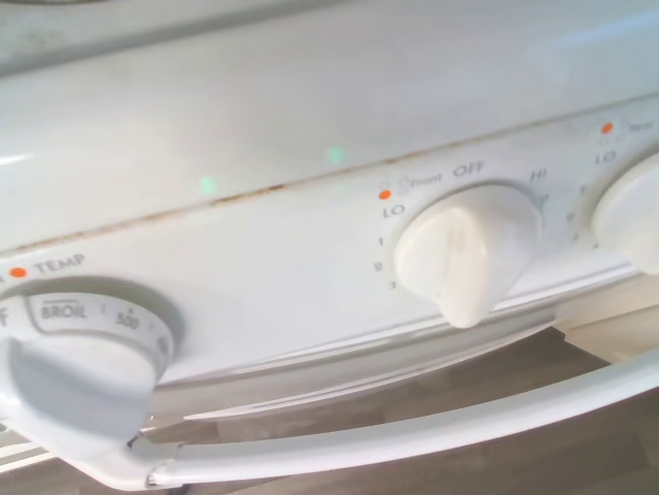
How much more distant from the viewpoint is the spot at pixel 575,415 than the spot at pixel 309,256?
~89 mm
Let me know how far beyond the spot at pixel 4,139 the spot at pixel 351,164 sits along the viewing direction.
~24 mm
From this vantage point, how far off is the spot at pixel 620,218?
~209 mm
What distance is there between the spot at pixel 4,139 and the spot at pixel 309,256?
~90 mm
what's the real distance the spot at pixel 351,164 to the spot at pixel 34,176
~80 mm
